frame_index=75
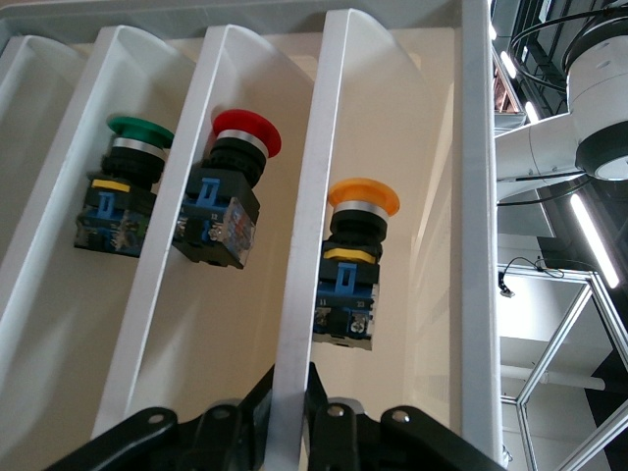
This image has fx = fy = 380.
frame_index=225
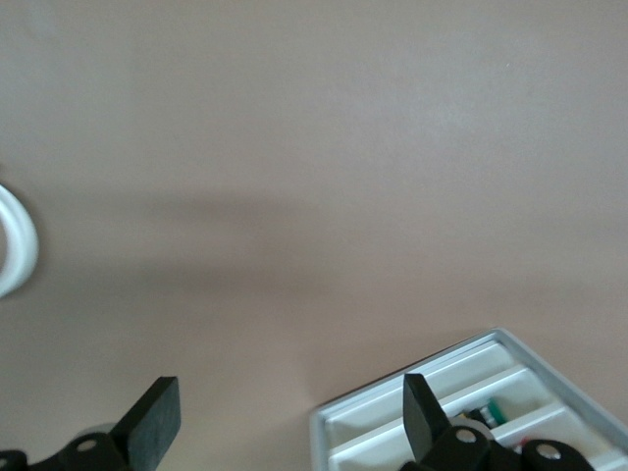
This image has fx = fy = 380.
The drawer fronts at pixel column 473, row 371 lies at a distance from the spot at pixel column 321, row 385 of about 0.202 m.
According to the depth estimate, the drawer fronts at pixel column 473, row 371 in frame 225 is 0.490 m from the camera.
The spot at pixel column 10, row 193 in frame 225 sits 0.439 m from the camera.
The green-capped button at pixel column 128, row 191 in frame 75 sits 0.202 m from the camera.
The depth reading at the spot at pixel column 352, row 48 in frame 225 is 0.423 m.
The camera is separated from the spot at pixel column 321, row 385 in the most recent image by 0.525 m.
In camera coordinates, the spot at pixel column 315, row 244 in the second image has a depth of 0.475 m.
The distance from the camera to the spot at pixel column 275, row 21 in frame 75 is 0.205 m.
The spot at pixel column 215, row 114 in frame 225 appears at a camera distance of 0.433 m.
